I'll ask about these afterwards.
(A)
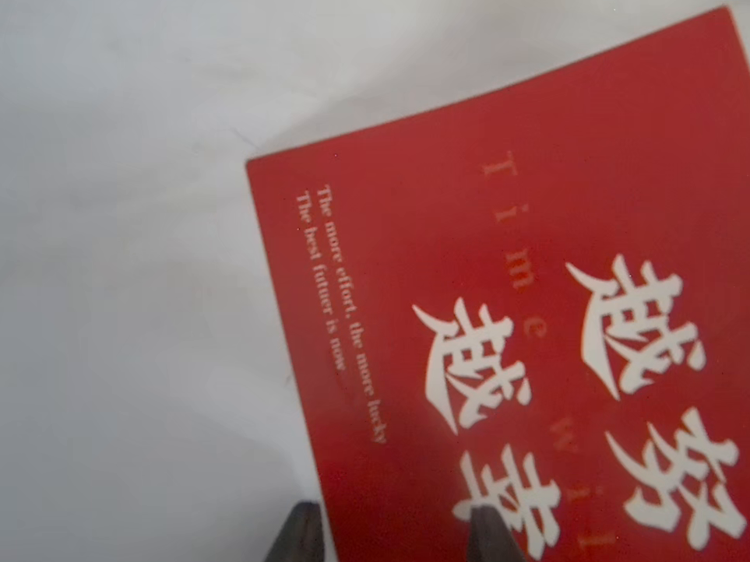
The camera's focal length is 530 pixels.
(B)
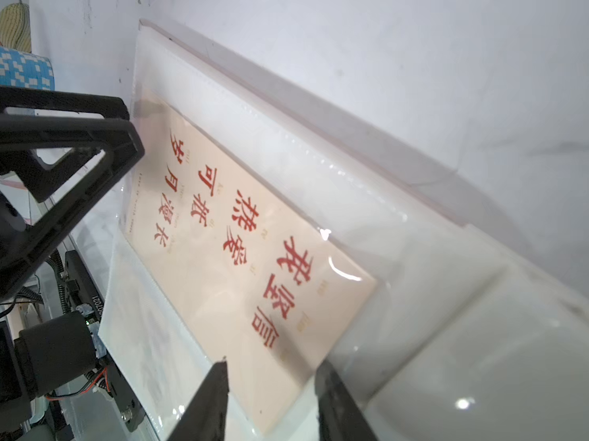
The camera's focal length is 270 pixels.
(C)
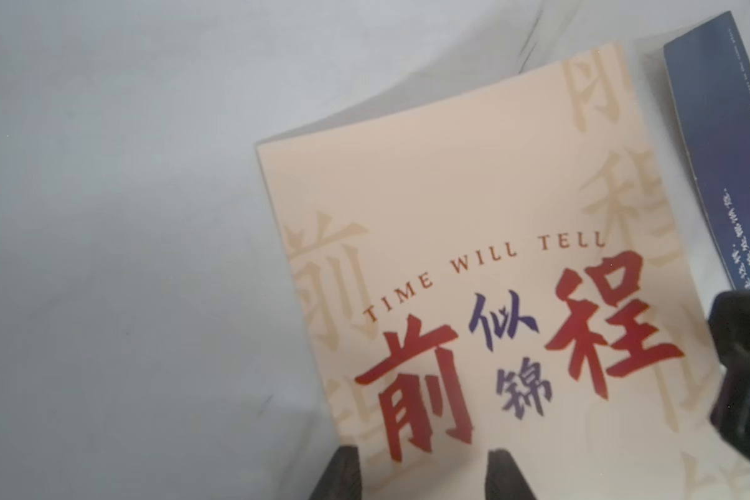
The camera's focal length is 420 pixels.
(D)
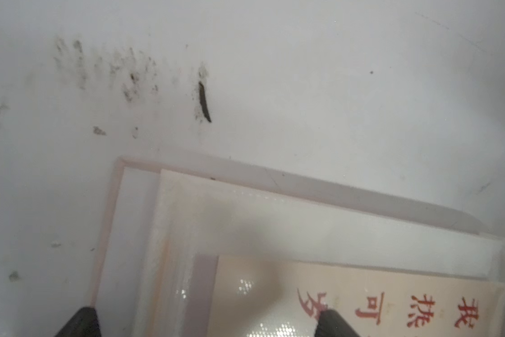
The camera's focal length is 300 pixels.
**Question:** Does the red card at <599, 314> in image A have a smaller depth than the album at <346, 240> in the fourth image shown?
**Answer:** yes

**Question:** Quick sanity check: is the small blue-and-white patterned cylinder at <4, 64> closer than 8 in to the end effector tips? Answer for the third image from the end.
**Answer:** no

